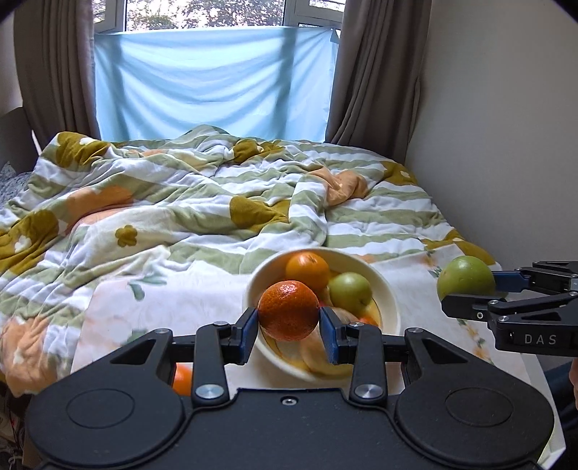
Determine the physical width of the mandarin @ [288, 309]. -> 3.3 centimetres.
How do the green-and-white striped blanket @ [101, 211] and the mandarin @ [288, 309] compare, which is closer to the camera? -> The mandarin.
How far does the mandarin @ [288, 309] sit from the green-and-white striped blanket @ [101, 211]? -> 81.4 centimetres.
